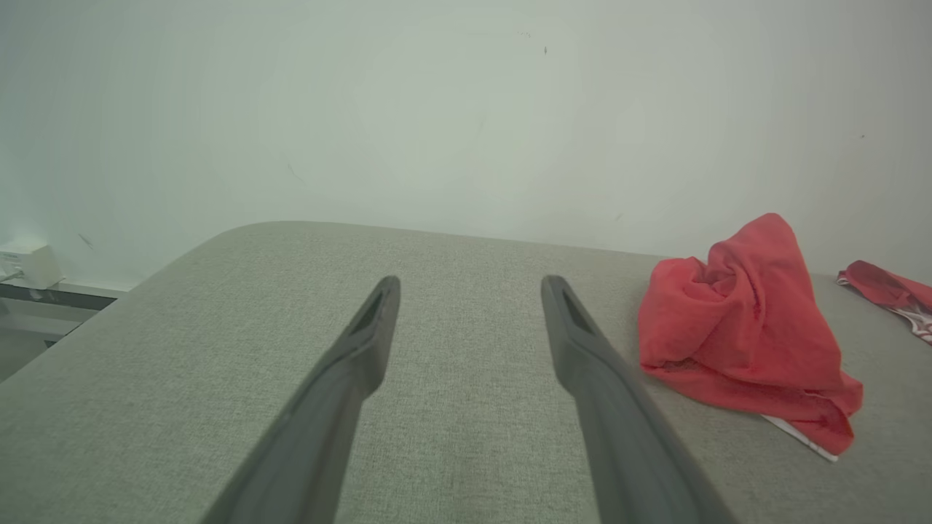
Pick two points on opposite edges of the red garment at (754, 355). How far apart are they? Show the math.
Actual size ≈ 10.2 cm
Edge pixels: (677, 390), (826, 323)
Apparent size = √((826 - 677)² + (390 - 323)²) = 163 px
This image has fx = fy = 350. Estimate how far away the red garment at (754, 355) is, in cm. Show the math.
Distance = focal length × actual size / apparent size = 350 × 10.2 / 163 = 21.9 cm
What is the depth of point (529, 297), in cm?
34.1
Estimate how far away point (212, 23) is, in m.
0.51
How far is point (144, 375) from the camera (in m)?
0.23
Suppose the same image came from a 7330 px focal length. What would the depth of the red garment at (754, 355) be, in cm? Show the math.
Distance = focal length × actual size / apparent size = 7330 × 10.2 / 163 = 458.7 cm
